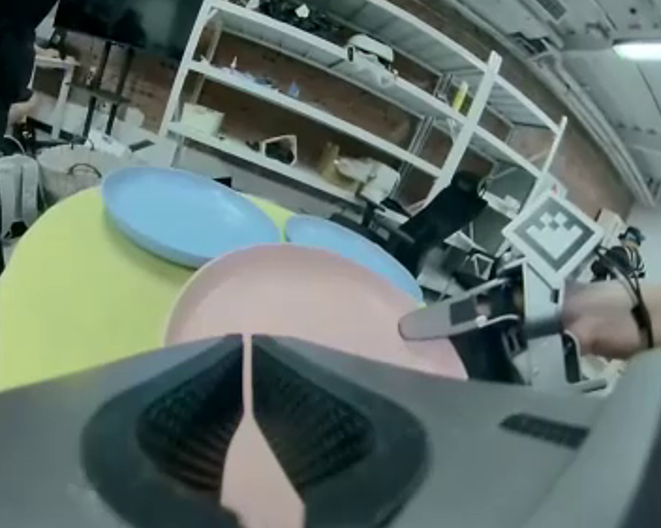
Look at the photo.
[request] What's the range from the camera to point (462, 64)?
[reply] 1.78 meters
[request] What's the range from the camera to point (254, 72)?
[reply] 1.86 meters
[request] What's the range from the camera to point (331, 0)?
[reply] 1.49 meters
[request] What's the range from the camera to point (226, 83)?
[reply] 1.84 meters
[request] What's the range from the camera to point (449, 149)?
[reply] 2.60 meters
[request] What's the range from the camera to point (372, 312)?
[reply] 0.32 meters
